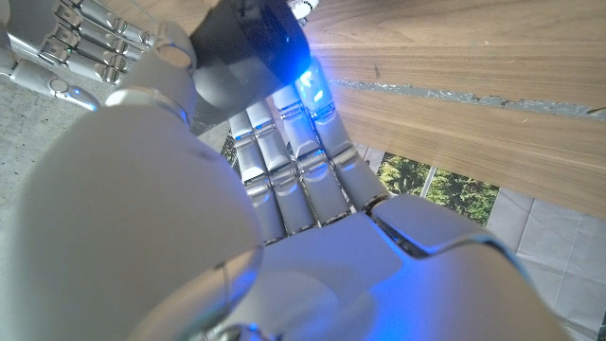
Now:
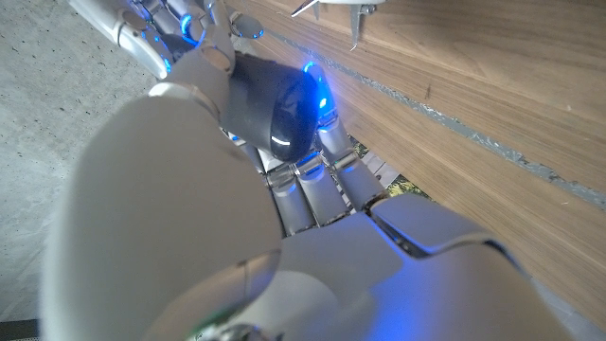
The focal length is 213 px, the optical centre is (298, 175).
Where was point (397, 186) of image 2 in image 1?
[386, 164]
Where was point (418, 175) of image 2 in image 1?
[401, 147]
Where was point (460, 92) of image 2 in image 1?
[401, 61]
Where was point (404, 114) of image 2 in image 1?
[366, 97]
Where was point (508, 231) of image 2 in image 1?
[496, 165]
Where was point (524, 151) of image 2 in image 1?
[472, 90]
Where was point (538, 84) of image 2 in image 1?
[455, 33]
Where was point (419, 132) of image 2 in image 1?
[385, 108]
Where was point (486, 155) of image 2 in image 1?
[446, 106]
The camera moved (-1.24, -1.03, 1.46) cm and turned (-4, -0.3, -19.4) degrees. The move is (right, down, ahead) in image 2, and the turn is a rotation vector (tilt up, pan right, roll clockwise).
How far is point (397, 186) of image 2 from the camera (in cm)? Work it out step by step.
Match in image 1: (386, 164)
Lens distortion: small
Corrected for the turn = (386, 164) rotated by (4, 0.3, 19.4) degrees = (389, 179)
Parallax in x = 389 − 397 = -8 px, too small to triangulate
Estimated depth ≈ 50.8 cm
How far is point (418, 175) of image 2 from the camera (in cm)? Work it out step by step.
Match in image 1: (401, 147)
Lens distortion: small
Corrected for the turn = (401, 147) rotated by (4, 0.3, 19.4) degrees = (409, 168)
Parallax in x = 409 − 418 = -9 px, too small to triangulate
Estimated depth ≈ 44.0 cm
